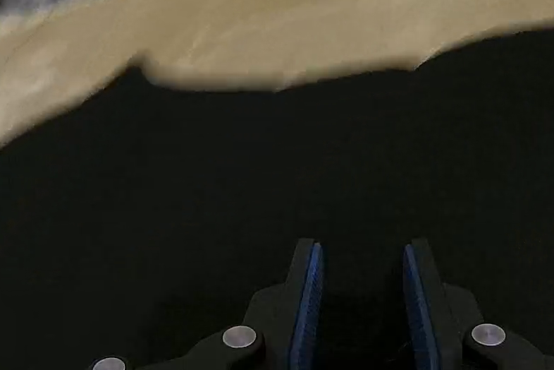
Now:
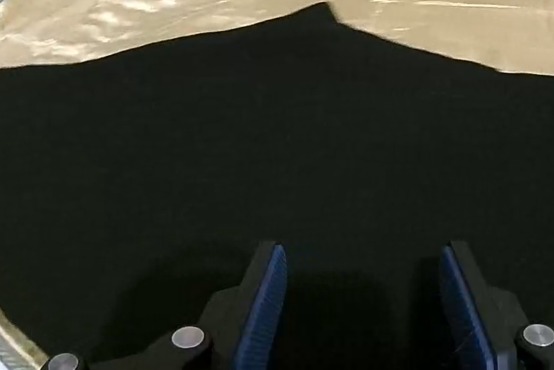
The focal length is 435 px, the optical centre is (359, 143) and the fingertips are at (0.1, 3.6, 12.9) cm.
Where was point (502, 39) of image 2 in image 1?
[299, 45]
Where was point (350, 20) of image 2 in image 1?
[168, 66]
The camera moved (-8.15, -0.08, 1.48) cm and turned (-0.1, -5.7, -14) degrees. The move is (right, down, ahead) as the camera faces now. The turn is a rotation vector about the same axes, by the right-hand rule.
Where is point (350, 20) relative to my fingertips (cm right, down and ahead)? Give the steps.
Match in image 1: (168, 66)
Lens distortion: too large to triangulate
Estimated depth: about 27.8 cm
Right of the camera = (x - centre x) * depth / focal length = (350 - 359) * 27.8 / 435 = -0.6 cm
Down from the camera = (y - centre y) * depth / focal length = (20 - 143) * 27.8 / 435 = -7.9 cm
Offset = (right, down, depth) - fingertips = (-0.6, -7.9, 27.8) - (0.1, 3.6, 12.9) = (-0.7, -11.5, 14.9) cm
Between the fingers? no
